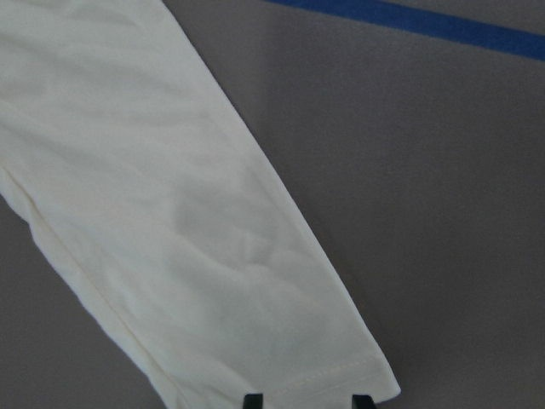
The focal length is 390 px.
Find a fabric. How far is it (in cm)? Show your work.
Location: (142, 185)
Edge pixels: (68, 284), (263, 155)
Apparent size = √((263 - 68)² + (284 - 155)²) = 234 px
Actual size ≈ 11.6 cm
Distance = focal length × actual size / apparent size = 390 × 11.6 / 234 = 19.3 cm
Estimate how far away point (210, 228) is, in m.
0.185
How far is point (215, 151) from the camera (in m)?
0.183
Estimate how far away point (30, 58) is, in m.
0.190
